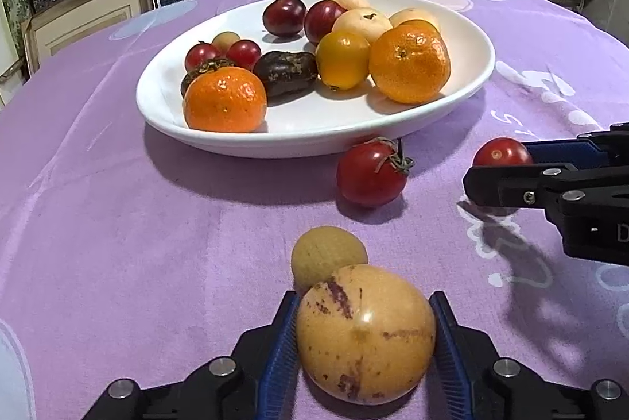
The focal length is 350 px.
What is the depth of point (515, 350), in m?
0.121
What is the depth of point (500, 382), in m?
0.071
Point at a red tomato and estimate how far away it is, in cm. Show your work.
Pixel: (372, 173)
Edges: (338, 186), (411, 160)
Size in the image = sqrt((411 - 338)**2 + (186 - 160)**2) = 77 px
Actual size ~ 3.4 cm
Depth = focal length * actual size / size in the image = 350 * 3.4 / 77 = 15.5 cm
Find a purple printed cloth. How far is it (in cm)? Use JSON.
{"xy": [88, 250], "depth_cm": 15.1}
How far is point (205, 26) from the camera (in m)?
0.269
